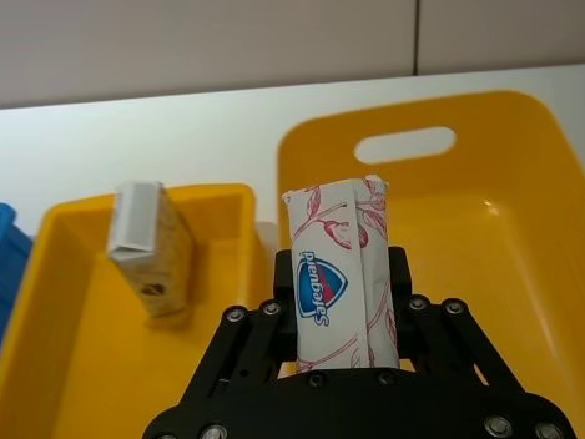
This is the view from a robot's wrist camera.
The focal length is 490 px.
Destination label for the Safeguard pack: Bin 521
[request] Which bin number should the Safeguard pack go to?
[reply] The Safeguard pack should go to bin 521.
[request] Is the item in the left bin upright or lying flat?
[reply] Upright.
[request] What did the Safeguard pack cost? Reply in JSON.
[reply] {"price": null, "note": "can't tell from the photo"}
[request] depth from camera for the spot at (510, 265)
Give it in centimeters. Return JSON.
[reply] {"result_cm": 41.4}
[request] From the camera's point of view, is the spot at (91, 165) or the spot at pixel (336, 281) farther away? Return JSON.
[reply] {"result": "spot at (91, 165)"}
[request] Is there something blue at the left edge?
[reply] Yes, there is.
